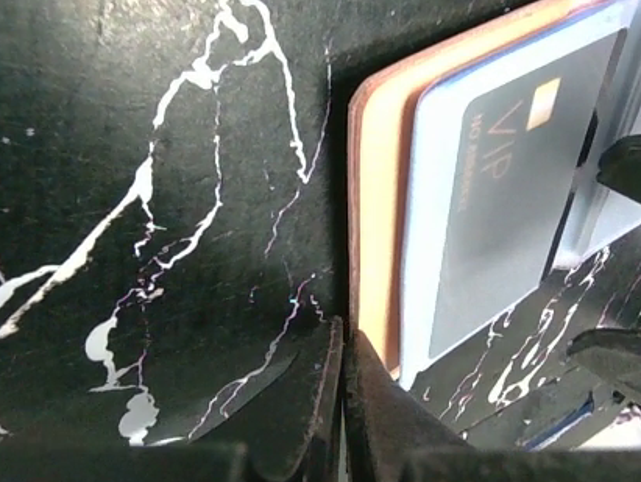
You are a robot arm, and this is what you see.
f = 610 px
far object the spot at (100, 396) vs the spot at (510, 325)	the spot at (510, 325)
sensor-to-spot at (362, 389) distance	10.0 cm
the spot at (220, 78) depth from viewpoint	9.4 cm
closest between the spot at (509, 180) and the spot at (175, 180)	the spot at (175, 180)
distance from camera to the spot at (169, 27)	8.5 cm
real distance the spot at (510, 325) to the spot at (100, 396)	15.5 cm
